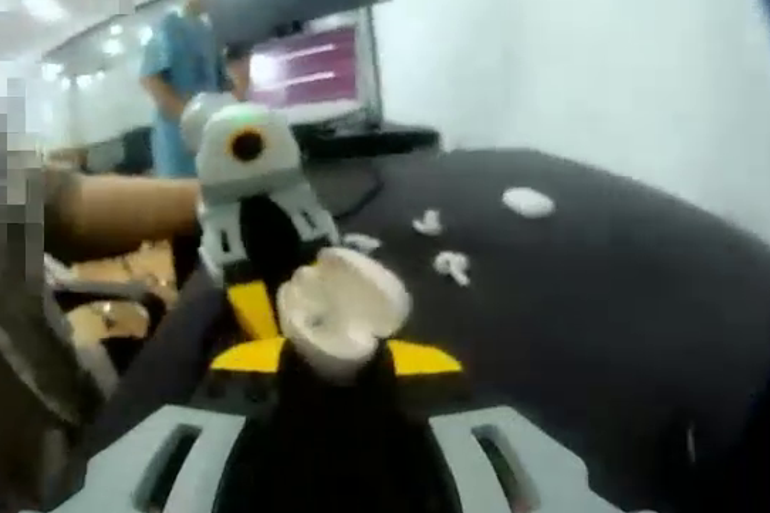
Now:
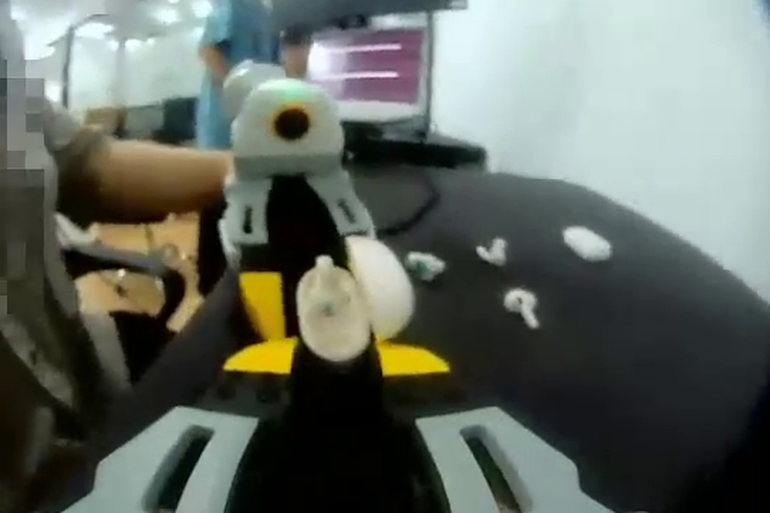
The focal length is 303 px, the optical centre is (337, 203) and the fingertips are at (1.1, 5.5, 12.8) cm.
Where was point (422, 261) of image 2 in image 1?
[356, 241]
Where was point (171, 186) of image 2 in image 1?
[143, 218]
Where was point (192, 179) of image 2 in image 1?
[162, 209]
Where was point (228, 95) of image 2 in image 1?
[186, 128]
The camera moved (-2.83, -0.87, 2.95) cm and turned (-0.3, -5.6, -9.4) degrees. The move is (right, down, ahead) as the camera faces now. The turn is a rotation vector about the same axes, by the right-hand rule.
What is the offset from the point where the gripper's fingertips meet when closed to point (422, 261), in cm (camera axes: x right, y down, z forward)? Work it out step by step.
Same point in image 1: (356, 241)
Lens distortion: too large to triangulate
Depth ≈ 21.4 cm
Right of the camera ≈ 6.3 cm
Down from the camera ≈ 4.2 cm
From the fingertips = (right, down, depth) − fingertips = (6.3, 4.2, 21.4) − (1.1, 5.5, 12.8) = (5.2, -1.3, 8.6) cm
Is that point where the fingertips would close? no
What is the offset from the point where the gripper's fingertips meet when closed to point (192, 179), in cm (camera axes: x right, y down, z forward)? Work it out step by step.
Same point in image 1: (162, 209)
Lens distortion: too large to triangulate
Depth ≈ 28.0 cm
Right of the camera ≈ -14.6 cm
Down from the camera ≈ -2.4 cm
From the fingertips = (right, down, depth) − fingertips = (-14.6, -2.4, 28.0) − (1.1, 5.5, 12.8) = (-15.7, -7.9, 15.2) cm
Is that point where the fingertips would close? no
